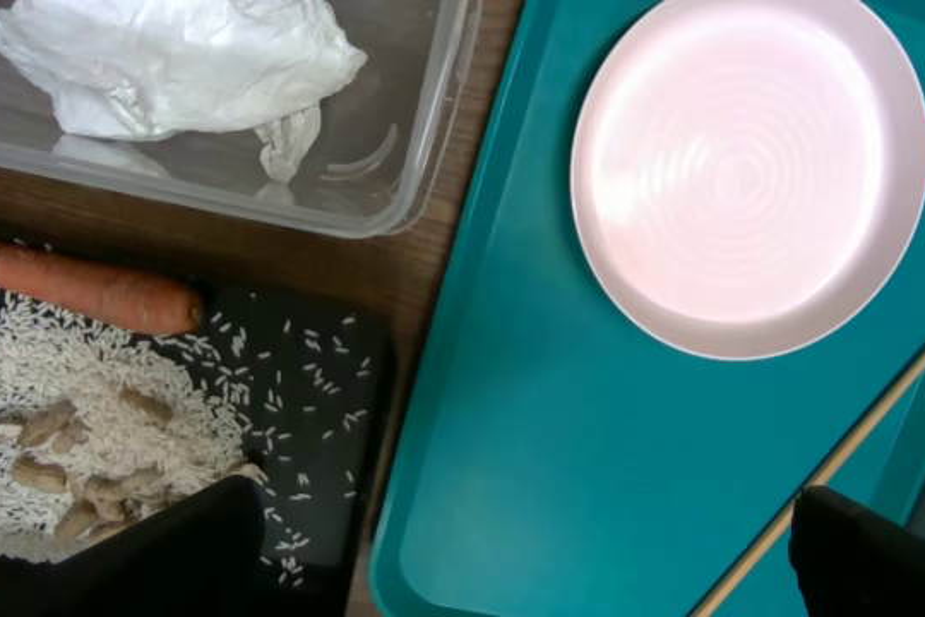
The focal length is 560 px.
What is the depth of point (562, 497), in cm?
31.8
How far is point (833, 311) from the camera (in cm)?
30.7
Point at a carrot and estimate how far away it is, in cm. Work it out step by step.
Pixel: (129, 299)
Edge pixels: (82, 312), (94, 264)
Span in the image = sqrt((94 - 82)**2 + (312 - 264)**2) = 49 px
Actual span ~ 2.3 cm
Distance = focal length * actual span / span in the image = 560 * 2.3 / 49 = 26.3 cm
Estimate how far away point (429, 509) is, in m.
0.310
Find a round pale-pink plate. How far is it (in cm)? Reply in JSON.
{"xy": [754, 139], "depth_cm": 28.6}
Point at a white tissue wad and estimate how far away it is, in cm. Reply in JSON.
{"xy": [153, 69], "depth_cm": 21.8}
